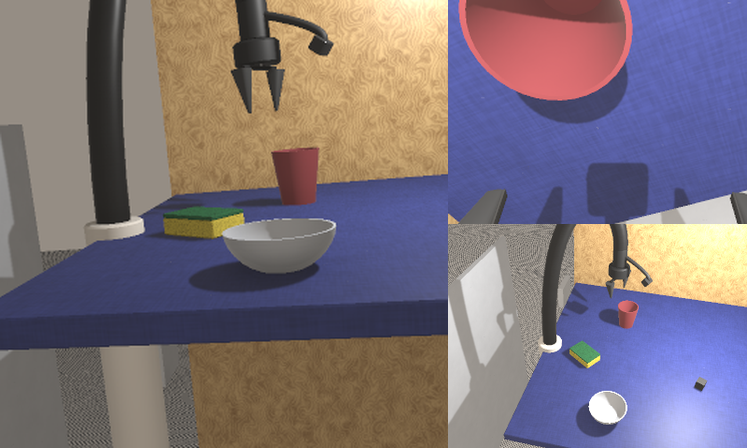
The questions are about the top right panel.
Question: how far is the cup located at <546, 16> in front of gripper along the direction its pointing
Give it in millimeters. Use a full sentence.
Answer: Looking down the gripper's axis, the fingertips are behind the cup located at <546, 16> by 145 mm.

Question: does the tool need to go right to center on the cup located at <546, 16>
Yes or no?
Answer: No.

